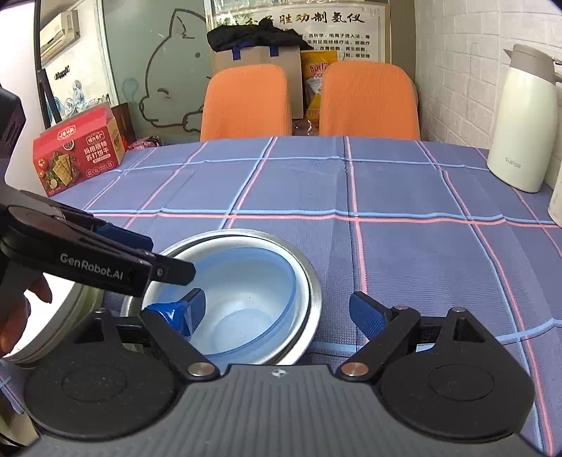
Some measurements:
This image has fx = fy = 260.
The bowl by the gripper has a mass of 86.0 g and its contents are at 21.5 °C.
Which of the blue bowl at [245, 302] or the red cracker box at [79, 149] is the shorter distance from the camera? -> The blue bowl
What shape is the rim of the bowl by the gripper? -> Round
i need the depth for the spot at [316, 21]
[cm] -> 98.4 cm
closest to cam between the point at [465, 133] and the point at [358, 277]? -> The point at [358, 277]
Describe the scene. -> A black gripper reaches over a table with a blue striped covering, next to a bowl with a light blue inside. Two chairs stand at the far side, with boxes and boards behind them. A pale jug-like container stands at the right.
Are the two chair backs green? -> No, the two chair backs are orange.
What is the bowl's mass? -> The bowl's mass is 86.0 g.
